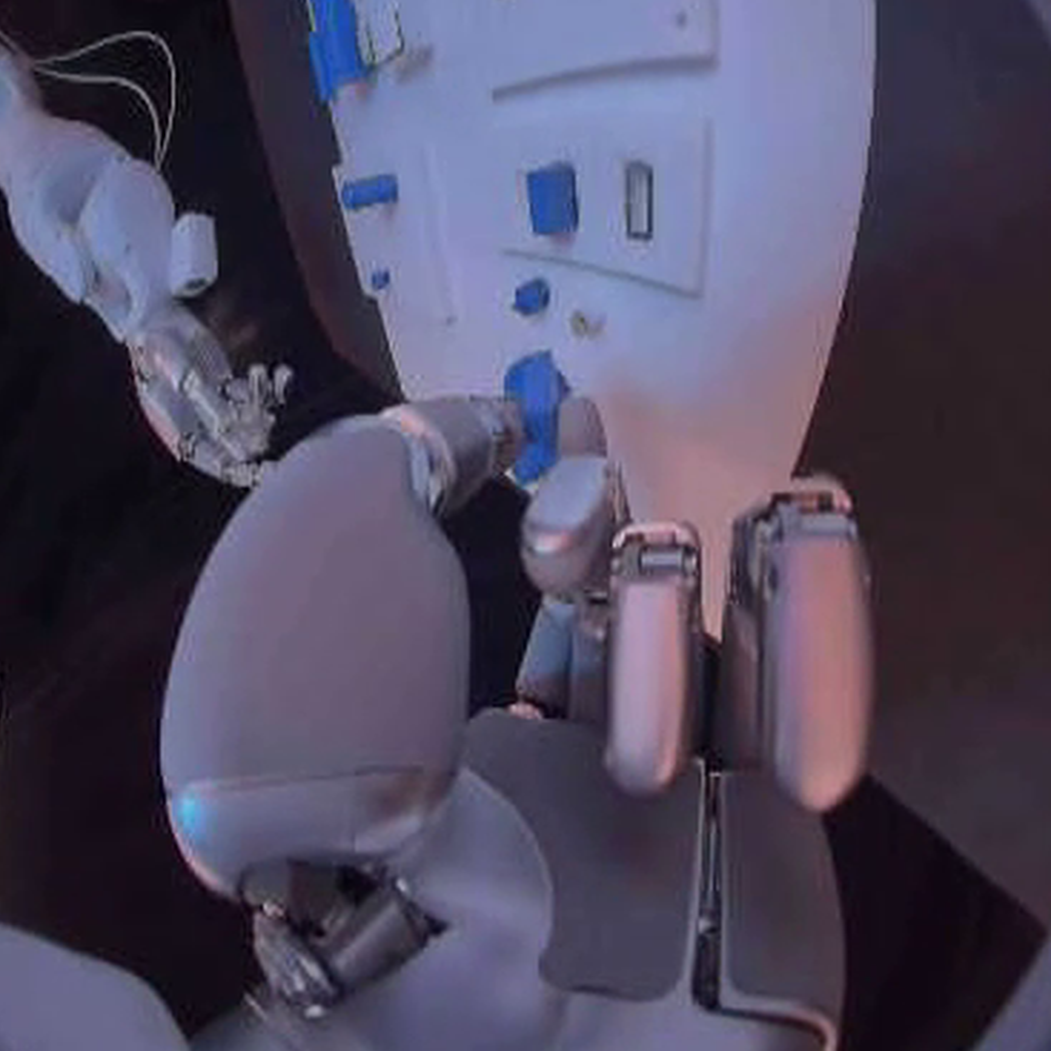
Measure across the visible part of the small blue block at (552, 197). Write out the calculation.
Actual span ≈ 2.5 cm
Endpoints: (552, 164), (552, 233)
Span in the image = 233 − 164 = 69 px
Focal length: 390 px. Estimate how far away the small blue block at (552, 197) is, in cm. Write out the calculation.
Depth = focal length × actual span / span in the image = 390 × 2.5 / 69 = 14.1 cm
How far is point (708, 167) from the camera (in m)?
0.108
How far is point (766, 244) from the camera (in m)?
0.106
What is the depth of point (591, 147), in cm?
13.7
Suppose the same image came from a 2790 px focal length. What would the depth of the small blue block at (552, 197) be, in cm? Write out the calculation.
Depth = focal length × actual span / span in the image = 2790 × 2.5 / 69 = 101.1 cm
